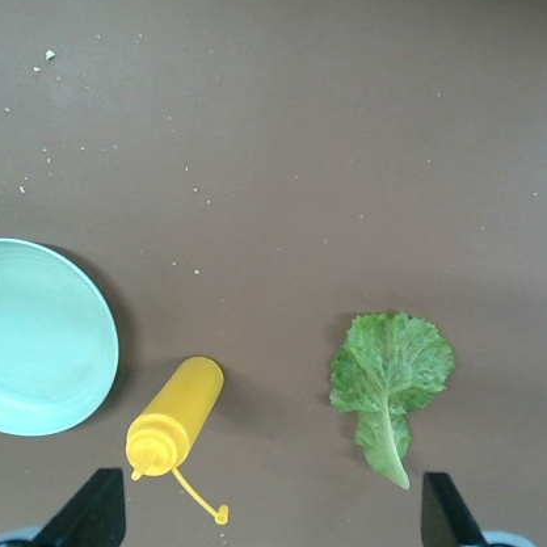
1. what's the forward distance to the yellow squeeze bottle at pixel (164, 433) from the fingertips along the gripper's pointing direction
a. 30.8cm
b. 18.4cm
b
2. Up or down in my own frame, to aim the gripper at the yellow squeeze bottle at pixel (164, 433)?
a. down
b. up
a
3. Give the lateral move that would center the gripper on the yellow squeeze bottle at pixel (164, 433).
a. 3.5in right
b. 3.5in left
b
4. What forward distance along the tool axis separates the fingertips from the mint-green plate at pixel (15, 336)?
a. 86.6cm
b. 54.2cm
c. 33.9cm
c
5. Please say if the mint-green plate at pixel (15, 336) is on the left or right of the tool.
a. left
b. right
a
